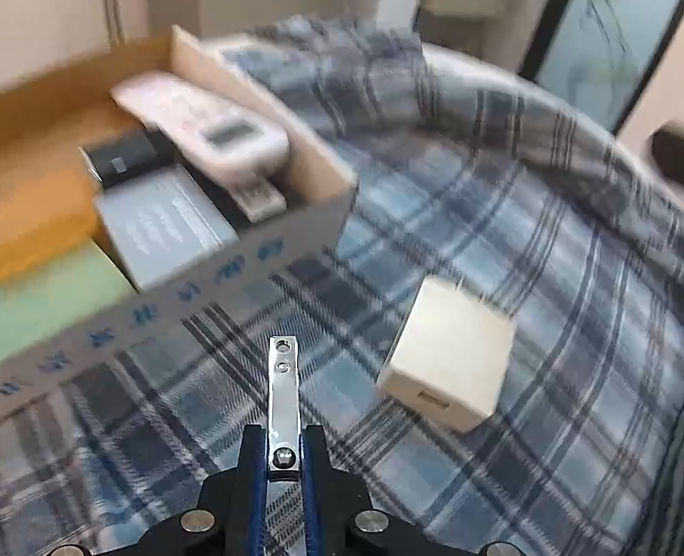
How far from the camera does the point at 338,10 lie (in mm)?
1267

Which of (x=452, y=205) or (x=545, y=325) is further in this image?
(x=452, y=205)

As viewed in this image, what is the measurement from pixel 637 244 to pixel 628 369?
0.11m

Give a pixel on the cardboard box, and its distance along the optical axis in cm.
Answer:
[213,287], 16.3 cm

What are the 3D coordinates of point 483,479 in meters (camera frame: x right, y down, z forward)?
(0.060, 0.079, 0.152)

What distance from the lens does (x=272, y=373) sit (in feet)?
0.45

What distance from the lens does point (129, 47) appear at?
22.1 centimetres

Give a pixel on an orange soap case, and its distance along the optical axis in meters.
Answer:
(31, 223), 0.148 meters

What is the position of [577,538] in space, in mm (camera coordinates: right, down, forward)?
(109, 108, 142)

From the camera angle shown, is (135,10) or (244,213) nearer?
(244,213)

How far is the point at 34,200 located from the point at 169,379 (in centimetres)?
10.5

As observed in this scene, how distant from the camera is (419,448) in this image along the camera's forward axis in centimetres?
15.6

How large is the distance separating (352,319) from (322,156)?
74 millimetres

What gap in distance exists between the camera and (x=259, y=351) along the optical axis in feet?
0.55

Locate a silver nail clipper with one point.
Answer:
[284,392]

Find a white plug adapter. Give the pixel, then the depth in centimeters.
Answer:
[447,354], 16.0 centimeters

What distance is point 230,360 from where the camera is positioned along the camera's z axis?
16.2 cm

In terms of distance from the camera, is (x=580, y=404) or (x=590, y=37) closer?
(x=580, y=404)

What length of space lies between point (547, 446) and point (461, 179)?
0.17 meters

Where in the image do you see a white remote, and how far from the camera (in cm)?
[207, 124], 19.6 cm

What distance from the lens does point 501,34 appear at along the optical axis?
2132 millimetres

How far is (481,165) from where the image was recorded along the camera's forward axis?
28.1 centimetres
